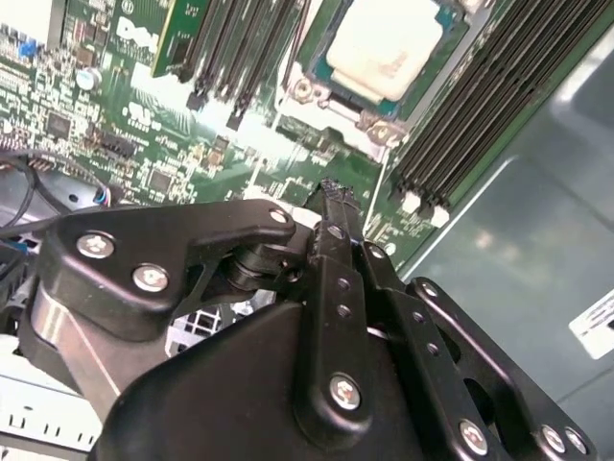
What's the camera depth reading for the spot at pixel (465, 345) (cm)? Reply in plain English. The range from the camera to the spot at pixel (465, 345) is 10.3 centimetres.
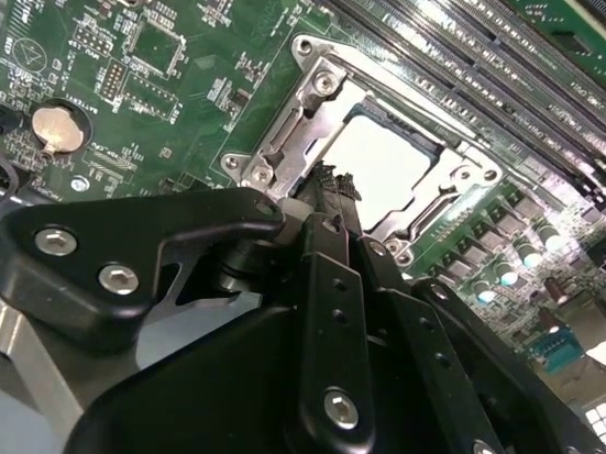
What's the camera depth reading for the spot at pixel (287, 173) (cm)? Reply in plain English. The range from the camera to the spot at pixel (287, 173) is 17.8 centimetres.
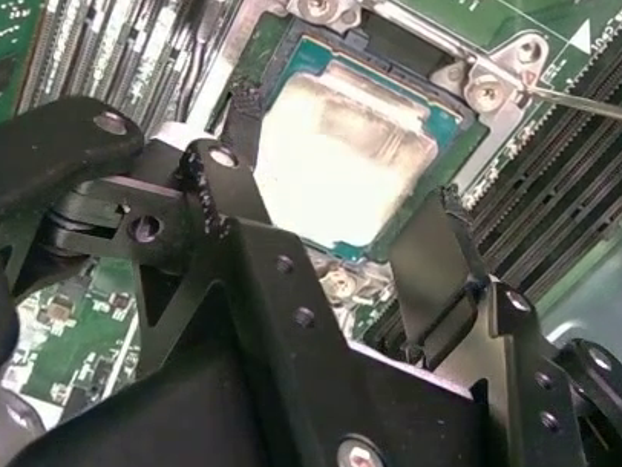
What's the camera depth reading for the spot at pixel (98, 325) (cm)? Reply in plain English. The range from the camera to the spot at pixel (98, 325) is 20.1 centimetres.
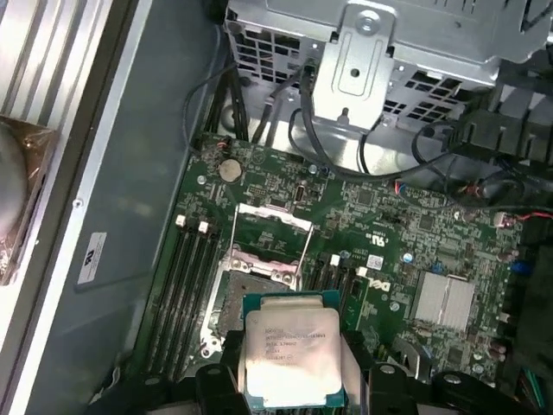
What's the camera depth reading for the spot at pixel (384, 109) (cm)? Reply in plain English. The range from the camera to the spot at pixel (384, 109) is 31.3 centimetres.
